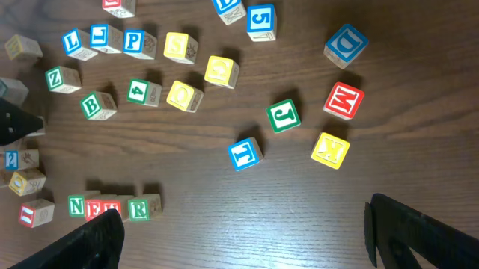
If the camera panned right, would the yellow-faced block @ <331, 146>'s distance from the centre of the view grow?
no
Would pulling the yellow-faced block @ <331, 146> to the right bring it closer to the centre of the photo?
no
